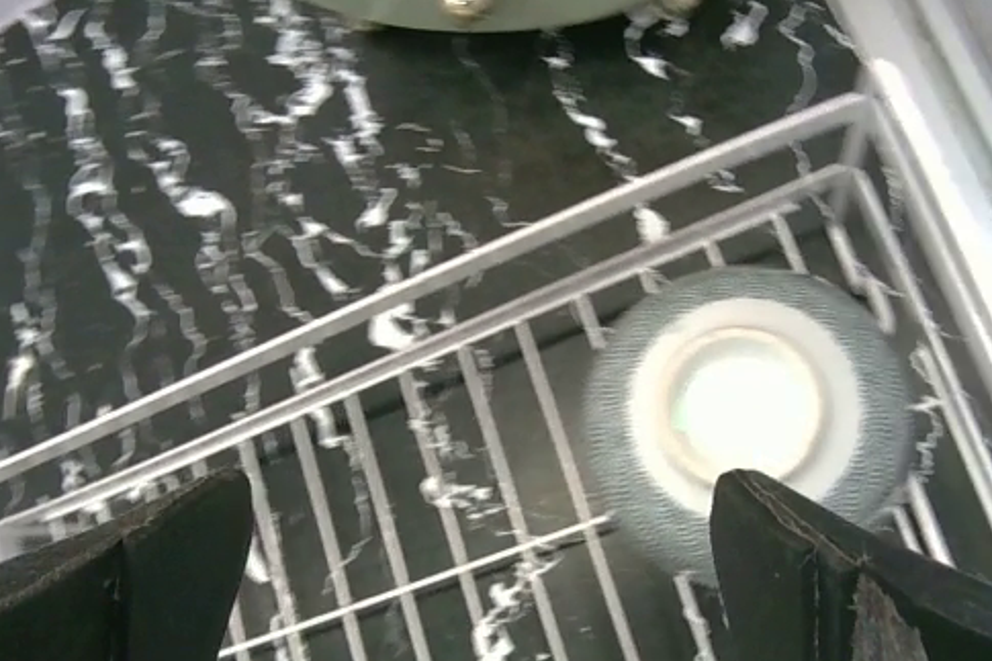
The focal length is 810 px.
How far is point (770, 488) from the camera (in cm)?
12.8
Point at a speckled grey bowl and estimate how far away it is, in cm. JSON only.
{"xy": [784, 332], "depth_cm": 24.1}
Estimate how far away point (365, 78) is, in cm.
40.7
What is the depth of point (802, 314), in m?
0.24
